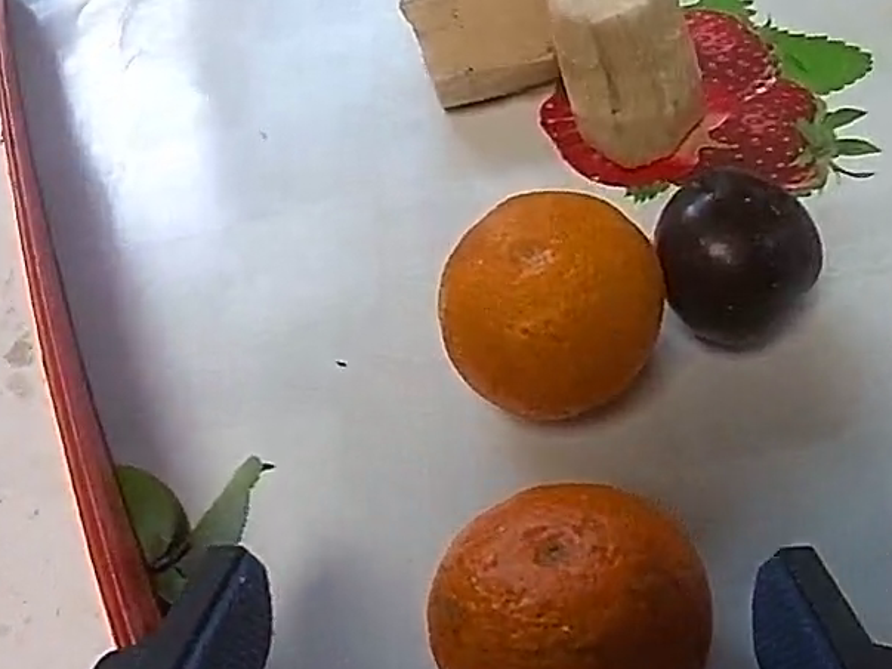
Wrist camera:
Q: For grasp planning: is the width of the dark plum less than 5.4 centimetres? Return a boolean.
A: true
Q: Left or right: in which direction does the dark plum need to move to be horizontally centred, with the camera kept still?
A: left
